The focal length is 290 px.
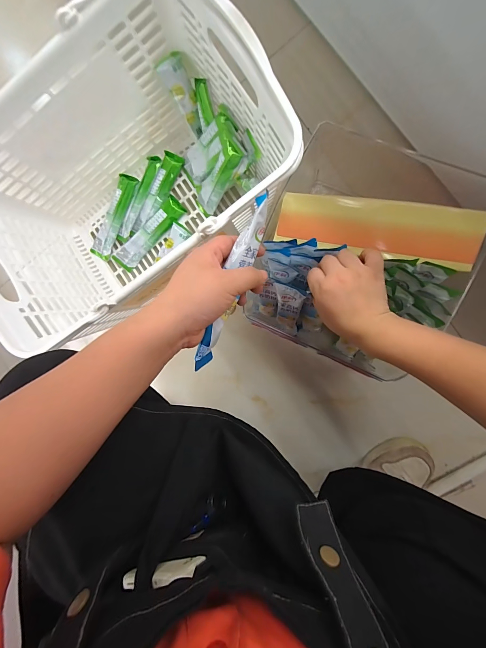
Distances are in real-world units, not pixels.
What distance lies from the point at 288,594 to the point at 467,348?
247 mm

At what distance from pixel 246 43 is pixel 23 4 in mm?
599

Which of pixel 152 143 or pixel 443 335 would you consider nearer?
pixel 443 335

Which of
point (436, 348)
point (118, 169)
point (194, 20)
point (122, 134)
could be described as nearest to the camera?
point (436, 348)

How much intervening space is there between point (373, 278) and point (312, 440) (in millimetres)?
344

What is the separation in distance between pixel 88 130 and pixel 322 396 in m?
0.581

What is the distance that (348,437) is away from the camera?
526 millimetres

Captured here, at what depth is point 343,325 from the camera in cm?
32.8

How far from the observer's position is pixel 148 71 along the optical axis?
41.9 centimetres

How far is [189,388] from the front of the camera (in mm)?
542

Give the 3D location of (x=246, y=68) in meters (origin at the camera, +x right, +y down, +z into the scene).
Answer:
(0.004, -0.282, 0.320)

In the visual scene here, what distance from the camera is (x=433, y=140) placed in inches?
17.52

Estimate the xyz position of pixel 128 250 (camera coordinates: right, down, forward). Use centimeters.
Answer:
(-21.7, -14.0, 54.8)

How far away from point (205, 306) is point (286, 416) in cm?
38.2

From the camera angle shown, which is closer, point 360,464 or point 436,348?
point 436,348

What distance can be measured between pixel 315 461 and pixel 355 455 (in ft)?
0.238

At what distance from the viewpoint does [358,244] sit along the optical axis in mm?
401

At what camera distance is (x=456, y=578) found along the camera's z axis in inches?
7.41

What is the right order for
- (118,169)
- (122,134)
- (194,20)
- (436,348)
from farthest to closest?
1. (118,169)
2. (122,134)
3. (194,20)
4. (436,348)

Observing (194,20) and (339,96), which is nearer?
(194,20)

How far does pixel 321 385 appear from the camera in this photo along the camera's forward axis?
0.529 m

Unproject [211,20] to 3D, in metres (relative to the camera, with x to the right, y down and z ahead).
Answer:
(-0.035, -0.340, 0.324)

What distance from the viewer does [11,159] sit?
0.416 m
